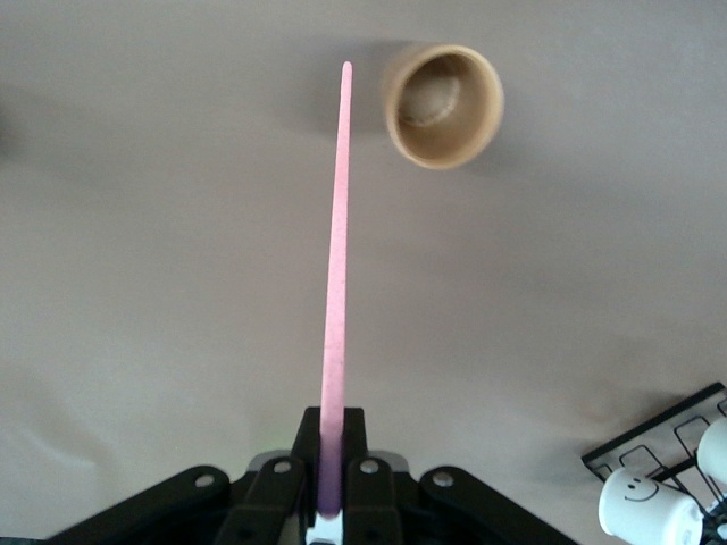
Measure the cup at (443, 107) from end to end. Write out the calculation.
Real size ~ 8.3 cm
Endpoints: (443, 44), (443, 168)
Apparent size = 168 - 44 = 124 px
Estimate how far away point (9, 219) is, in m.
0.472
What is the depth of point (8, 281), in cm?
50.9
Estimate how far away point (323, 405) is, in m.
0.144
